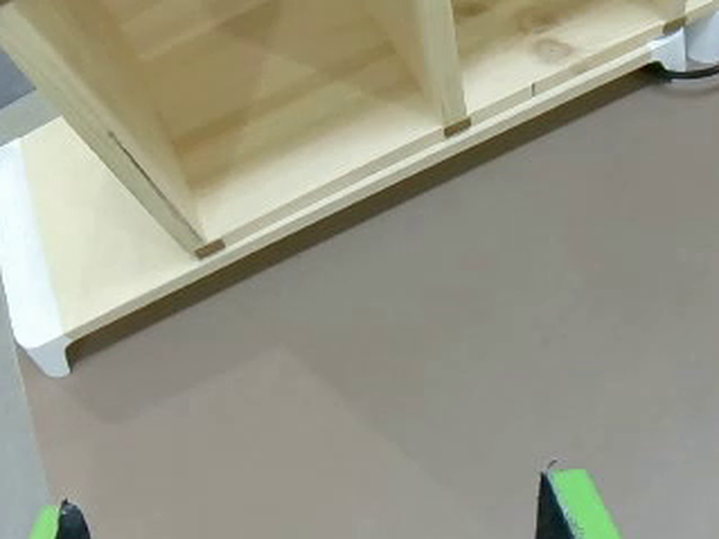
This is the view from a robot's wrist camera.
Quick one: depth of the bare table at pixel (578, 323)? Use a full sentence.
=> The bare table at pixel (578, 323) sits 55.1 cm from the camera.
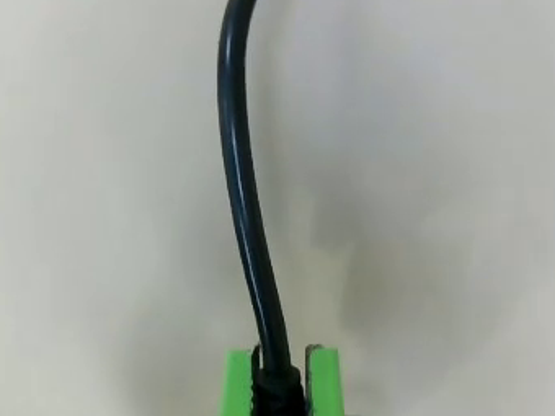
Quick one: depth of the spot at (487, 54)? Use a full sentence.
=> The spot at (487, 54) sits 18.9 cm from the camera.
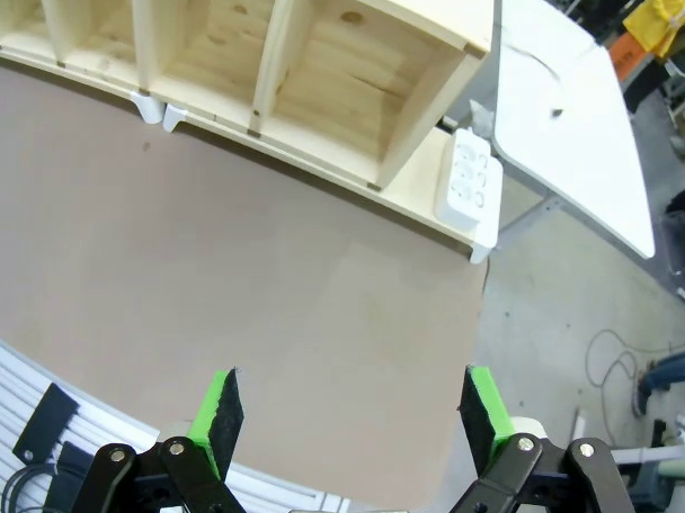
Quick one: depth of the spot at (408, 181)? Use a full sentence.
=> The spot at (408, 181) sits 61.8 cm from the camera.
